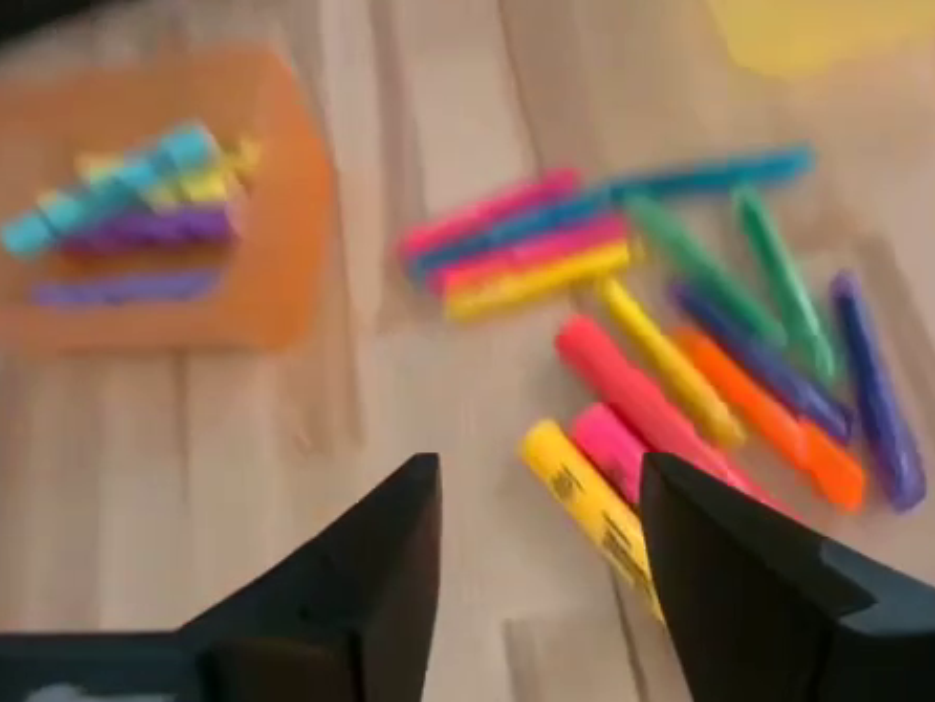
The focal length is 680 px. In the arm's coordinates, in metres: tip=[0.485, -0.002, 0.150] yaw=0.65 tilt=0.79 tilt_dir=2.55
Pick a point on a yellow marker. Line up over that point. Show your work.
Yellow marker: at (588, 503)
Going straight down, the gripper lands at: (648, 572)
Offset right in the image ≈ -0.017 m
Offset up in the image ≈ 0.022 m
Image right, in the arm's axes = (cos(yaw), sin(yaw)) = (cos(0.65), sin(0.65)) = (0.796, 0.605)
Image up, in the arm's axes = (-sin(yaw), cos(yaw)) = (-0.605, 0.796)
Move = offset right × image right + offset up × image up = -0.017 × (0.796, 0.605) + 0.022 × (-0.605, 0.796) = (-0.027, 0.007) m
New position = tip + move = (0.485, -0.002) + (-0.027, 0.007) = (0.458, 0.005) m
Distance to move = √((-0.027)² + 0.007²) = 0.028 m
Lined up before the move (within 0.02 m)? 0.028 ≥ 0.02, so no
